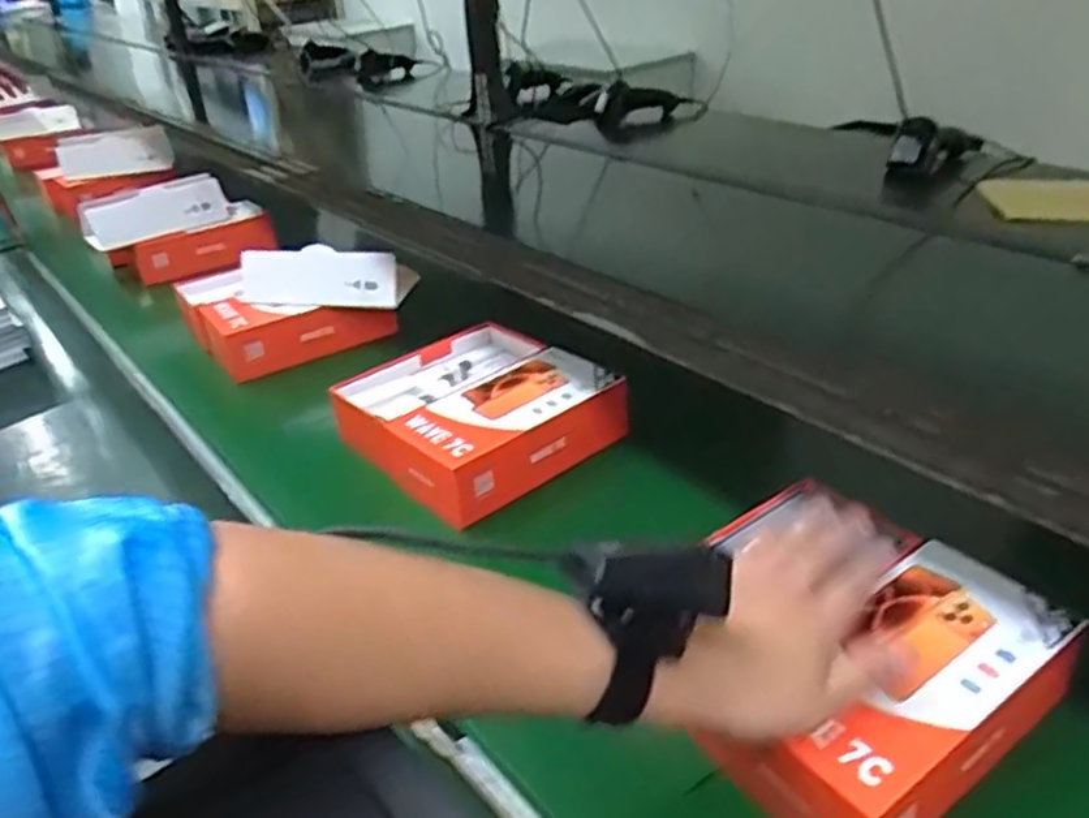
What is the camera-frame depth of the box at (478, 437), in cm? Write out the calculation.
Edges: (388, 477), (620, 375)
Real size parallel to the image plane: about 21.8 cm
Size in pixels = sqrt((620 - 388)^2 + (477 - 375)^2) = 253 px
Focal length: about 860 px
Depth = focal length * real size / size in pixels = 860 * 21.8 / 253 = 74.1 cm
